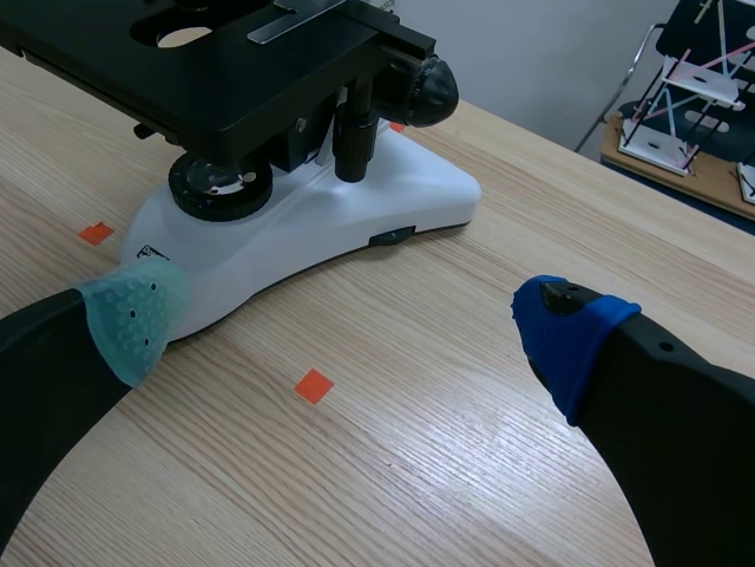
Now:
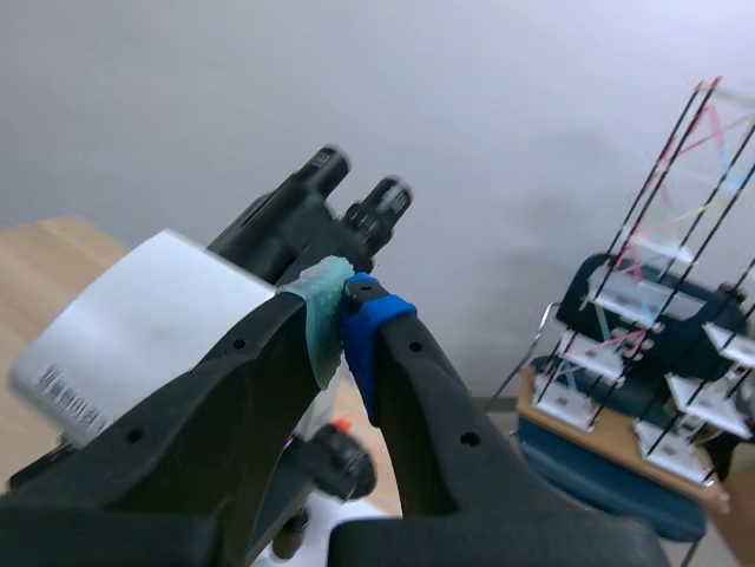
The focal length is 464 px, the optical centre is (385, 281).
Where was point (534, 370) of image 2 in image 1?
[622, 115]
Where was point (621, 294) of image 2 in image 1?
out of view
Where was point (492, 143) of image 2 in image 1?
out of view
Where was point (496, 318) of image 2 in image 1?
[577, 62]
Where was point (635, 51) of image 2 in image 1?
out of view
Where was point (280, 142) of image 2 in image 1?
out of view
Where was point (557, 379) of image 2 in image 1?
[648, 122]
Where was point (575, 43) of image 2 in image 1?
out of view
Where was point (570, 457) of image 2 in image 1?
hidden
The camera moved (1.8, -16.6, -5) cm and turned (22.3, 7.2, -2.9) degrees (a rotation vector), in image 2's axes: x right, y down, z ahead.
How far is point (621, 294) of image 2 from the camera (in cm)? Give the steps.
Same point in image 1: out of view, so can't triangulate
Depth ≈ 107.8 cm
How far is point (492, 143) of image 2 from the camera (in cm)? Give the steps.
Same point in image 1: out of view, so can't triangulate
Depth ≈ 118.4 cm
